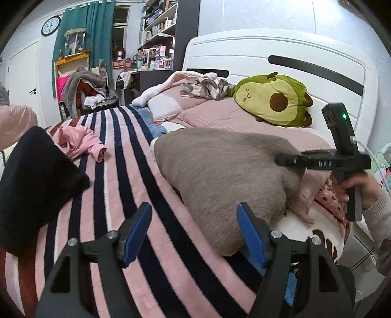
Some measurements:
<question>how far away is the white headboard at (293, 59) from the camera in this shot
Use millimetres. A rough figure will do. Digits only.</question>
<answer>482</answer>
<question>does the camera sit more than 400 mm from the striped blanket at (117, 186)</question>
<answer>No</answer>
<question>please estimate depth for the avocado plush at (274, 98)
Use millimetres. A rough figure will do. Digits only.</question>
<answer>516</answer>
<question>At what distance from the camera does the pink pillows at (220, 115) appear in millimetres? A rough figure will do. Digits only.</question>
<answer>593</answer>
<question>please estimate depth for the point at (167, 93)
Use millimetres. A rough figure will do. Digits only.</question>
<answer>850</answer>
<question>Need depth of the pink garment at (78, 142) from the camera. Use millimetres. A rough figure will do. Digits only.</question>
<answer>437</answer>
<question>i need the depth for the taupe knit sweater at (220, 176)
Use millimetres. A rough figure will do. Digits only.</question>
<answer>218</answer>
<question>How far away from the viewer does the point at (134, 79) sit in millimetres? A rough figure will do. Digits only.</question>
<answer>1362</answer>
